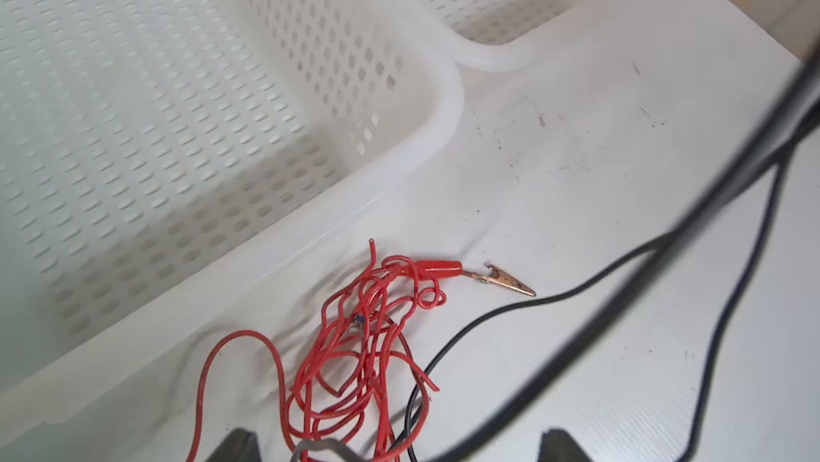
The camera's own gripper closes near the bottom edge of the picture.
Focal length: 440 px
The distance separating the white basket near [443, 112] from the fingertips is 144 mm.
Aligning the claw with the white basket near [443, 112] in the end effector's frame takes 22 mm to the right and 32 mm up.
